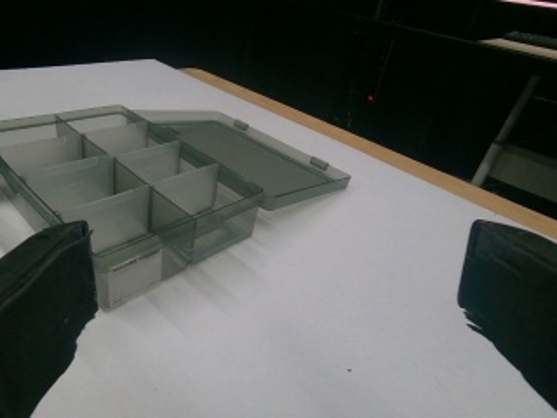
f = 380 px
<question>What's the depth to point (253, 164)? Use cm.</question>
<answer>About 38.7 centimeters</answer>
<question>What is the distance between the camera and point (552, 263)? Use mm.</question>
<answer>About 69 millimeters</answer>
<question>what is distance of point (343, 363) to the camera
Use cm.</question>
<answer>About 21.1 centimeters</answer>
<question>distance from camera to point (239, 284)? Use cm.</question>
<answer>About 24.4 centimeters</answer>
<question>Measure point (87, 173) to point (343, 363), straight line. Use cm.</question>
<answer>About 20.8 centimeters</answer>
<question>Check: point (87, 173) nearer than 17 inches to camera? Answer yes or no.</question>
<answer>Yes</answer>
